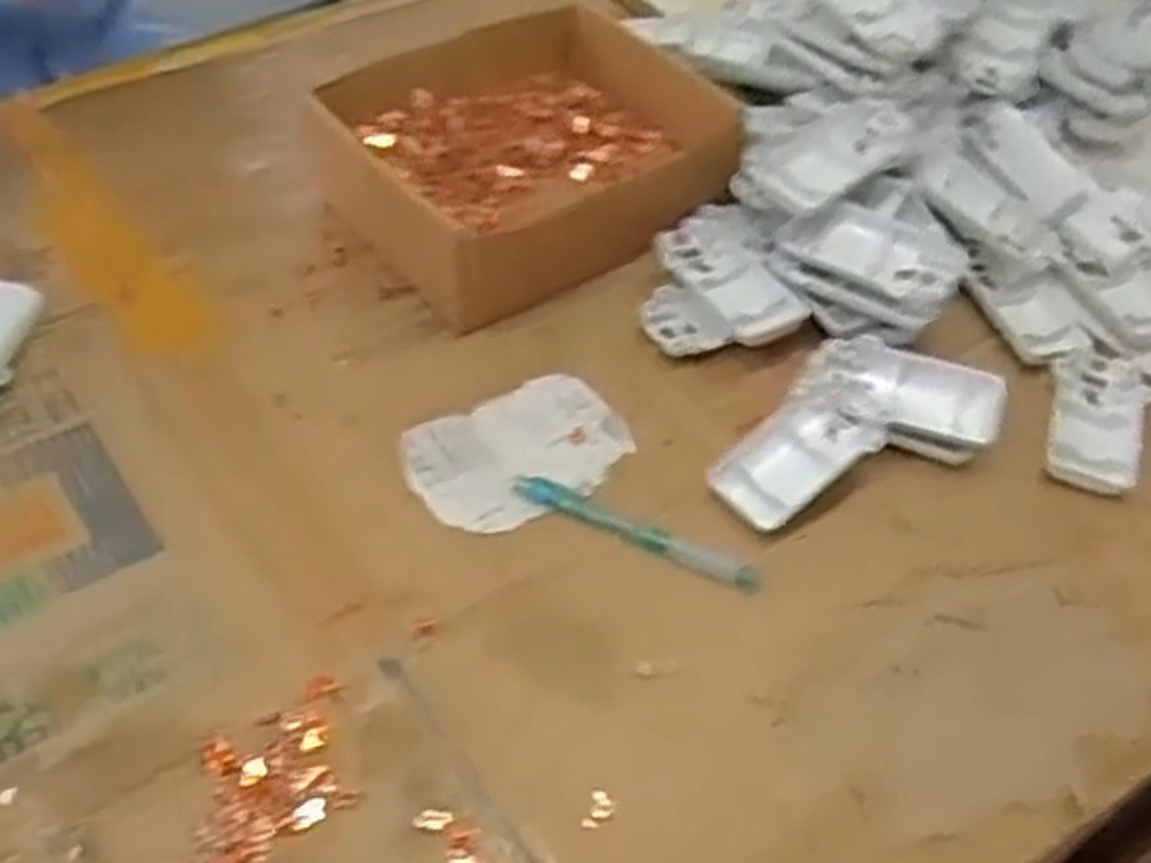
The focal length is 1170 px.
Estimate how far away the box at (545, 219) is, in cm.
72.3
